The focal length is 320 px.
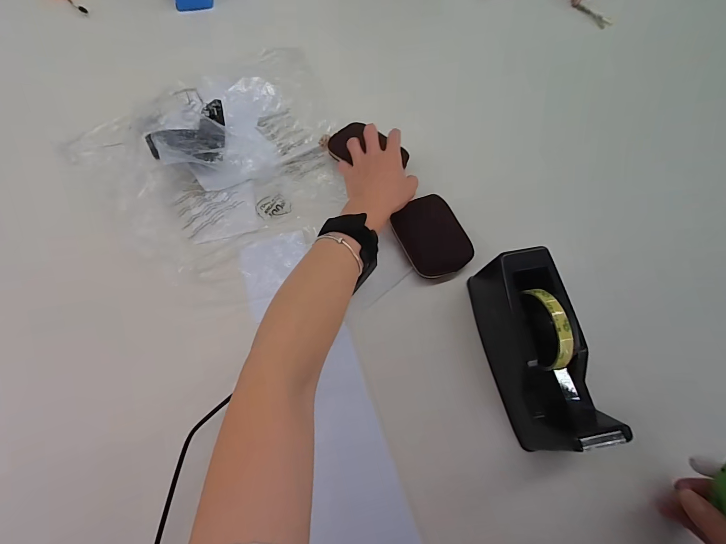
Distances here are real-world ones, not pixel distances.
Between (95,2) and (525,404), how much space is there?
3.296 ft

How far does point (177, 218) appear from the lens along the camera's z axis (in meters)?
0.444

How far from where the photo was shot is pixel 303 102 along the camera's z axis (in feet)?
1.776

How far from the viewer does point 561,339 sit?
298 millimetres

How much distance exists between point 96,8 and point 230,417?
2.801 ft

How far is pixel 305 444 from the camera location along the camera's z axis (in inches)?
8.95

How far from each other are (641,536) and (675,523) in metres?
0.034

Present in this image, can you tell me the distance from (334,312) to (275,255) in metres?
0.187

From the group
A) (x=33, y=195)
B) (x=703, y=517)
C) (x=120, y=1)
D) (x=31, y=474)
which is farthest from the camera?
(x=120, y=1)

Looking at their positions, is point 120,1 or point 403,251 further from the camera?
point 120,1

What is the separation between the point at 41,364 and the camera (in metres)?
0.469

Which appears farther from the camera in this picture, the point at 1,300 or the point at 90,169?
the point at 90,169

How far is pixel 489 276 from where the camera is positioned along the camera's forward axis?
375mm

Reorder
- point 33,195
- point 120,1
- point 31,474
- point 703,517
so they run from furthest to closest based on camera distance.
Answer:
1. point 120,1
2. point 33,195
3. point 31,474
4. point 703,517

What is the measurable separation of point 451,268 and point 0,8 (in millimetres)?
995

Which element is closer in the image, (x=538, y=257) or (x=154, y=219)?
(x=538, y=257)

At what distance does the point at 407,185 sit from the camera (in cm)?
40.0

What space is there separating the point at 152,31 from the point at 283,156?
1.350ft

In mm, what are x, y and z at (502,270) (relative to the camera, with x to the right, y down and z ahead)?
(148, -2, 345)

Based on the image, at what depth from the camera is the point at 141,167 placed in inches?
17.72

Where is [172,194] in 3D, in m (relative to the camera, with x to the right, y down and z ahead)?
(-0.270, -0.110, 0.457)

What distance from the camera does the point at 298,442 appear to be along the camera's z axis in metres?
0.220

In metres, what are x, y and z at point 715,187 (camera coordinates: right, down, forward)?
(0.548, -0.131, 0.504)
